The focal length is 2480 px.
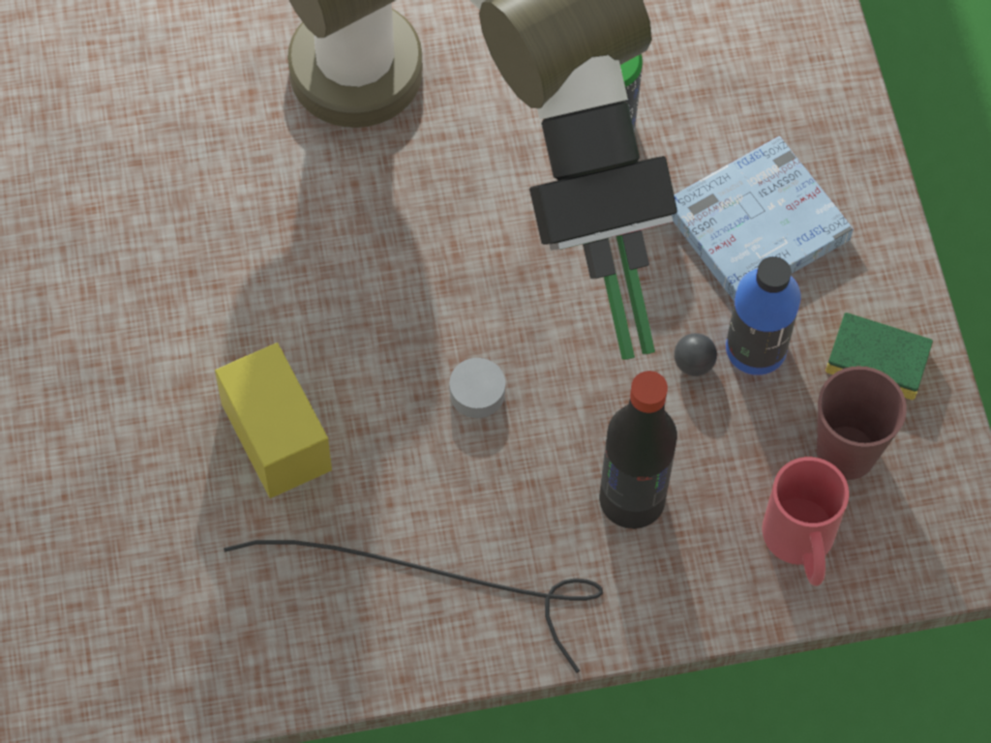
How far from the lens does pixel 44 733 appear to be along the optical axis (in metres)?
2.130

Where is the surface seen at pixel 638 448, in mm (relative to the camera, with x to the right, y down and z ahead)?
(120, 64, 2080)

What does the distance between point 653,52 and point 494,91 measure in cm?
16.3

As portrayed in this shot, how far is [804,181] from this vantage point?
235.2 centimetres

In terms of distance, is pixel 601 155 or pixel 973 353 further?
pixel 973 353

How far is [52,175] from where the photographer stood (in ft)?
7.781

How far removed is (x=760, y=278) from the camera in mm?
2162

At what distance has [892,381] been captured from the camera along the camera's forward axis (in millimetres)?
2175

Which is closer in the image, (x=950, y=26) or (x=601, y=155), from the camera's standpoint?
(x=601, y=155)

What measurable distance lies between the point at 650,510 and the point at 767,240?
0.304 metres

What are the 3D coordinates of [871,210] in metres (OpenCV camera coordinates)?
(0.358, -0.153, 2.365)

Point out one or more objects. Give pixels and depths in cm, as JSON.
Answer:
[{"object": "bottle", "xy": [639, 456], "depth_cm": 208.6}]

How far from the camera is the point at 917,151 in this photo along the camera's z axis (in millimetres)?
3206

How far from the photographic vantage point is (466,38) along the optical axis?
2445 millimetres

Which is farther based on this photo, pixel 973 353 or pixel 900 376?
pixel 973 353

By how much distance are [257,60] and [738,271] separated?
20.46 inches

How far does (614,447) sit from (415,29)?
22.16 inches

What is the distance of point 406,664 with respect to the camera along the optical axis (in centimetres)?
216.1
